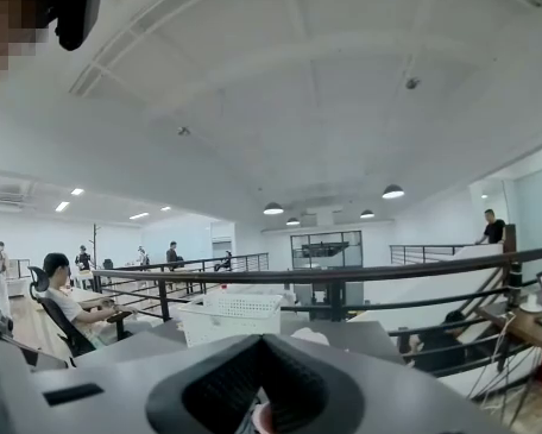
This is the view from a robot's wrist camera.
Which is the closer of the two, the black railing at pixel (358,275) or the basket at pixel (233,319)?
Answer: The basket.
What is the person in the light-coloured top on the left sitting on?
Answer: A black office chair
What's the depth of the spot at pixel (372,119) in this frame? A rough figure will do.
Answer: Around 3.1 m.
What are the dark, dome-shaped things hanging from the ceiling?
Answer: They are hanging ceiling lamps.
Please verify whether the lens is less than 2.5 m from the spot at pixel (246,156). (yes/no)
Answer: No.
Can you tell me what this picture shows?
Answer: It shows a bright, white-walled indoor space with dark railings, hanging lamps and several people, seen from over a grey surface with a gripper at the bottom edge.
